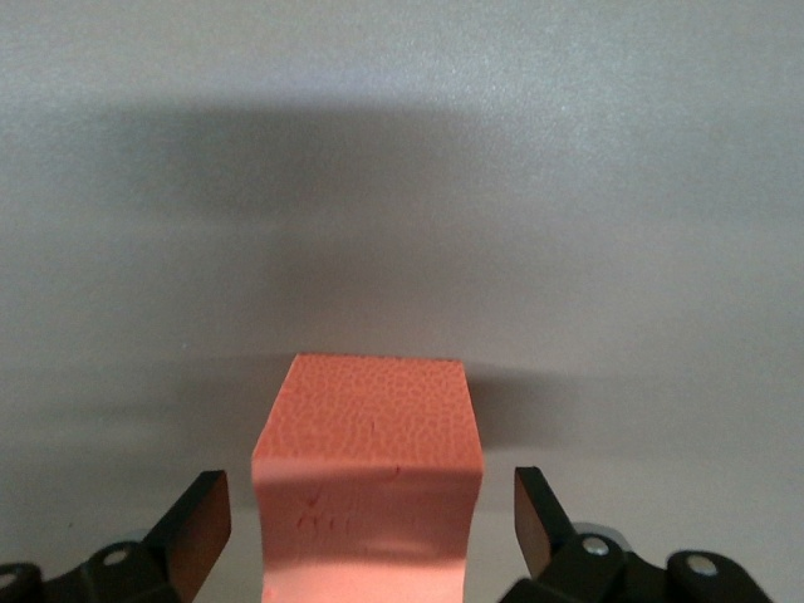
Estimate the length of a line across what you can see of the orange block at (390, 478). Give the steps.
True span ≈ 5.8 cm
Opposite edges: (253, 478), (480, 478)
Apparent span = 480 - 253 = 227 px
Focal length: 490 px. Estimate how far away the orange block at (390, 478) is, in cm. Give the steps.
Distance from the camera = focal length × true span / apparent span = 490 × 5.8 / 227 = 12.5 cm
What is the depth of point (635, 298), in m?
0.16
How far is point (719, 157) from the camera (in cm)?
14.5
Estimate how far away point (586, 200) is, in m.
0.15
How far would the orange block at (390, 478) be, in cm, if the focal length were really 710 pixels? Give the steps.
Distance from the camera = focal length × true span / apparent span = 710 × 5.8 / 227 = 18.1 cm
